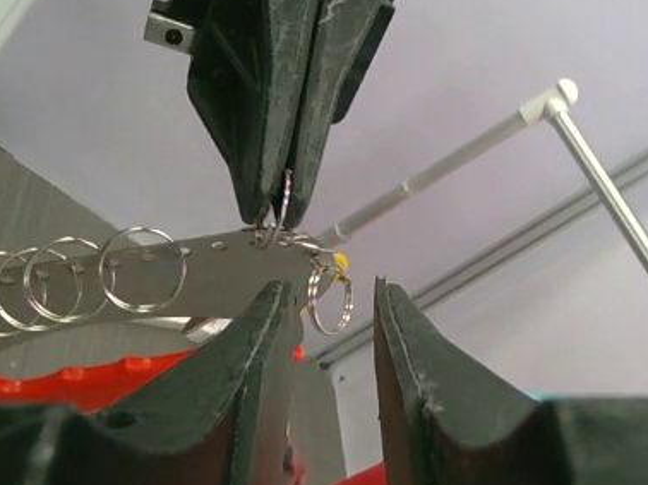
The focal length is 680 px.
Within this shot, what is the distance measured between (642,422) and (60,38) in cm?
86.3

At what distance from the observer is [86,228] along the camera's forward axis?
85.9 cm

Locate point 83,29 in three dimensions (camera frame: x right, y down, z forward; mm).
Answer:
(-283, -251, 787)

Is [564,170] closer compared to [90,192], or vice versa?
[90,192]

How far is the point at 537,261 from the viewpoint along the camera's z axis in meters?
1.05

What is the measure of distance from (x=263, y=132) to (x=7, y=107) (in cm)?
77.3

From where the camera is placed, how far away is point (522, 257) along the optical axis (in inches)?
42.15

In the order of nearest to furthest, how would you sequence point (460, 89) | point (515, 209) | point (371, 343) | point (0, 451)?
1. point (0, 451)
2. point (460, 89)
3. point (515, 209)
4. point (371, 343)

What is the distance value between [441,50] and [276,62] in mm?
724

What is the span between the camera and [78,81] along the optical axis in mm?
830

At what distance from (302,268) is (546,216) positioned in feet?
3.09

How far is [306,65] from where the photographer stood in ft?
0.61

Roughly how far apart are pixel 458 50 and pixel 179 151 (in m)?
0.39

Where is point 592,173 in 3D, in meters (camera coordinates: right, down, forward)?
(0.270, -0.069, 0.667)

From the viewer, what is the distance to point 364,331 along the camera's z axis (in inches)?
46.44

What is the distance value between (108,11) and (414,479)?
0.81 meters

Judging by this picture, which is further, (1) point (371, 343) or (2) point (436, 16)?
(1) point (371, 343)

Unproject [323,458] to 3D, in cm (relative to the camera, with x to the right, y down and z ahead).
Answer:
(-0.1, 31.9, 100.9)

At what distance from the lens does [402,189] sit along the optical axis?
0.79 meters

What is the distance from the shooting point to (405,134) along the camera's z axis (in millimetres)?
935

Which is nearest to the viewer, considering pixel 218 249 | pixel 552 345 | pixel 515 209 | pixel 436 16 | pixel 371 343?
pixel 218 249

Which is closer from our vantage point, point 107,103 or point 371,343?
point 107,103

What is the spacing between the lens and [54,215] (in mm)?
825
